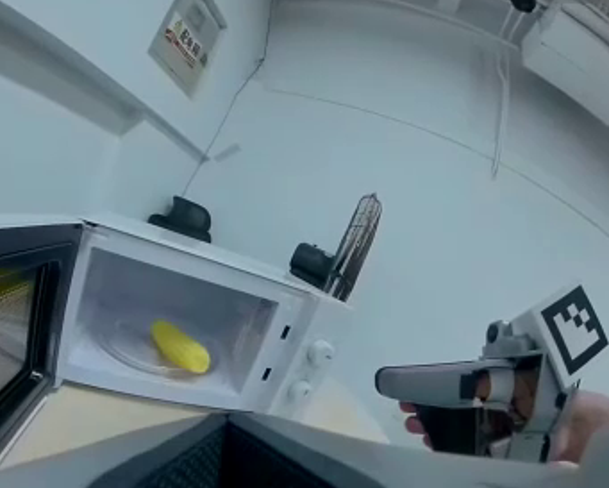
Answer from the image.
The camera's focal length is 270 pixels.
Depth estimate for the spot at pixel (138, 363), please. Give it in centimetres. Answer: 33.6 cm
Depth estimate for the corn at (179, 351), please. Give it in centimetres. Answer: 37.1 cm
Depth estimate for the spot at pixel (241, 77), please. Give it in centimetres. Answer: 181.1 cm
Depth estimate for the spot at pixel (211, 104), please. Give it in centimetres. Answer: 158.6 cm
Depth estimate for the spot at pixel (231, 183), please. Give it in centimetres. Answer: 179.2 cm
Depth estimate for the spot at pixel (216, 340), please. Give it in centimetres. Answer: 56.2 cm
